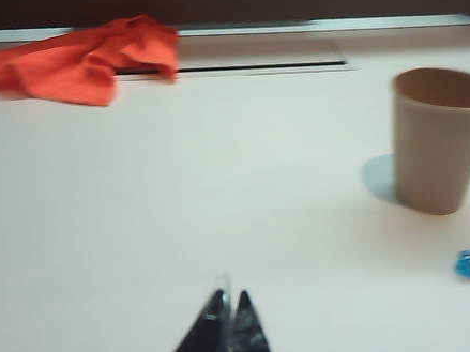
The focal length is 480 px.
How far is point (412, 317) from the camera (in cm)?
28.0
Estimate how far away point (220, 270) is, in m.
0.310
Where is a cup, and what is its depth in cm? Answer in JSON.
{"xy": [443, 138], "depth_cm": 32.3}
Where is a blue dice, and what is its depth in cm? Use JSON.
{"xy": [468, 264], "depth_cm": 30.4}
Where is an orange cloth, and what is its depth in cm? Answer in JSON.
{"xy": [75, 61], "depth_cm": 57.8}
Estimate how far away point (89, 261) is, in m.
0.316
